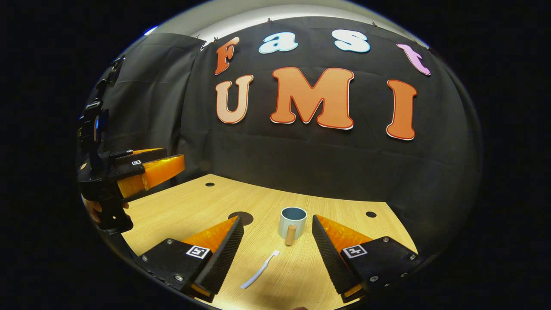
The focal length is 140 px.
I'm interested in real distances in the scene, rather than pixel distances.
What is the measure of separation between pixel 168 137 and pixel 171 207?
0.468m

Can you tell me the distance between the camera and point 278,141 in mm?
616

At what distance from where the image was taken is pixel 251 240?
12.14 inches

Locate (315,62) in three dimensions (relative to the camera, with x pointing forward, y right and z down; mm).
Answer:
(437, 169, -474)

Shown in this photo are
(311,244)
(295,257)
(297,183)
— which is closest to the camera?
(295,257)

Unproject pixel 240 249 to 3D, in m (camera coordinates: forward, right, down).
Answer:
(0.267, -0.091, 0.261)

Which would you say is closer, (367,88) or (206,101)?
(367,88)

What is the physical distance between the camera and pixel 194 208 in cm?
41.8

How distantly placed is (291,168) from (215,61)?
0.881 meters

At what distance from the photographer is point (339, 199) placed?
1.907ft

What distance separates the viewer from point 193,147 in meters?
0.760

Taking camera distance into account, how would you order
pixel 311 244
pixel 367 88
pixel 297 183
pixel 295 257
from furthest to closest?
pixel 297 183 > pixel 367 88 > pixel 311 244 > pixel 295 257

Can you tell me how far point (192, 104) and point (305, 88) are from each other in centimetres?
64.8

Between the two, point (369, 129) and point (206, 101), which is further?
point (206, 101)

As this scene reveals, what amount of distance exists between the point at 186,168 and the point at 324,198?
0.832 m

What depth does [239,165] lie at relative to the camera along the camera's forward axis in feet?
2.401

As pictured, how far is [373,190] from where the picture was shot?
522 millimetres

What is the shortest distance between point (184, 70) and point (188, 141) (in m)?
0.554

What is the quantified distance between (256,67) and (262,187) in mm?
695

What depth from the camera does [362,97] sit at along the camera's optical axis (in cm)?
42.7

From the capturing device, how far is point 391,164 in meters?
0.459

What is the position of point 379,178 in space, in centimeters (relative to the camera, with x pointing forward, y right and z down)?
(50.0, 47.8, 10.4)

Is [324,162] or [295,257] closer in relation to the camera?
[295,257]
